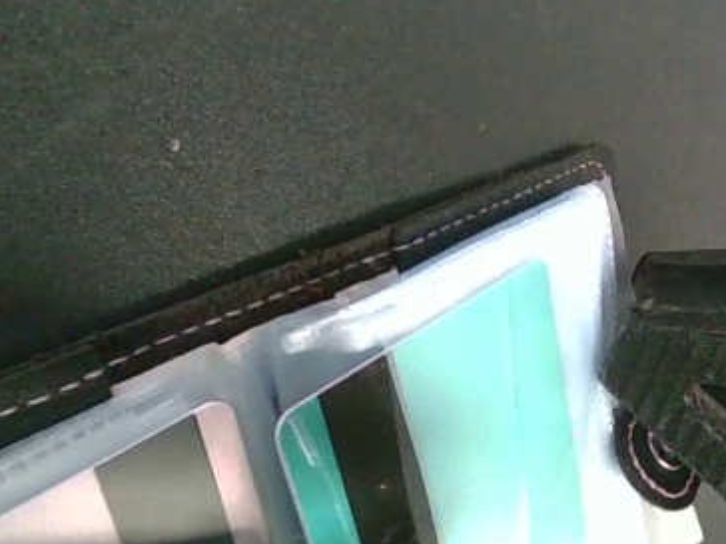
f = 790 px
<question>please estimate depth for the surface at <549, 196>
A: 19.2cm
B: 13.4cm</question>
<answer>B</answer>
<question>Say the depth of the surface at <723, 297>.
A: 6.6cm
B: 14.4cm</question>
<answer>B</answer>
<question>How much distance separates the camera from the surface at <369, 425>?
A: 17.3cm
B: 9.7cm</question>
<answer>B</answer>
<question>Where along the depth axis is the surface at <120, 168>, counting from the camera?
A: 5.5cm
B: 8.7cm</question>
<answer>B</answer>
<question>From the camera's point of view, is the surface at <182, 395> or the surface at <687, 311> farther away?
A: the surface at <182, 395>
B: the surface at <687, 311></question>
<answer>B</answer>
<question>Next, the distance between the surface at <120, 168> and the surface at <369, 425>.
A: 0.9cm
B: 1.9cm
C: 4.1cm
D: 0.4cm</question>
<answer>C</answer>
